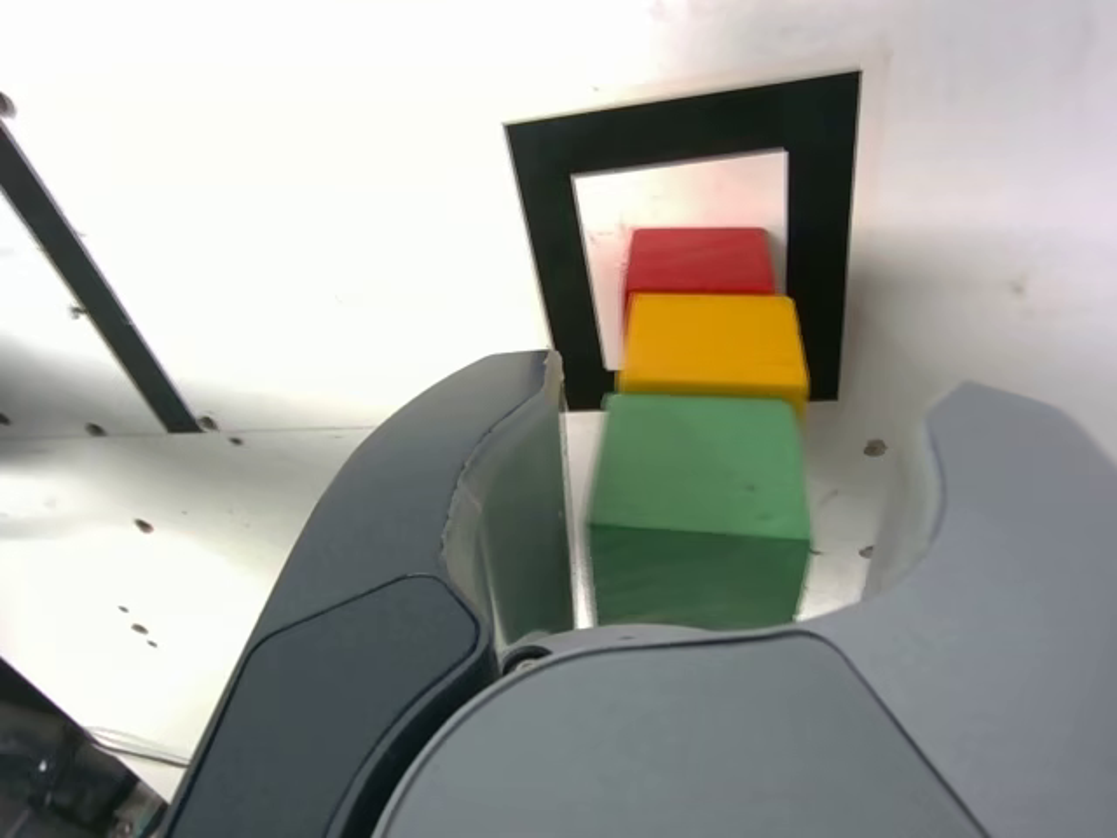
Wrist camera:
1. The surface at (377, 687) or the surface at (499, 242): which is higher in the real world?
surface at (377, 687)
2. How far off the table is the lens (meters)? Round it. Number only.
0.20
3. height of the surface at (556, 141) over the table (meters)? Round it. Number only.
0.00
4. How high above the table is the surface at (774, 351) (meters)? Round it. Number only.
0.07
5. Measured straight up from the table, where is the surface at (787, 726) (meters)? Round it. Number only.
0.17
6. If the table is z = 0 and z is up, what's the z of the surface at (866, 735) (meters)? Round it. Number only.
0.17
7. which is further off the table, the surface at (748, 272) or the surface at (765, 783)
surface at (765, 783)
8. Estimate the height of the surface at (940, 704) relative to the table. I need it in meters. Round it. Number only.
0.17
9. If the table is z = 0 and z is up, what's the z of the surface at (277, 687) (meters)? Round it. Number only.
0.17
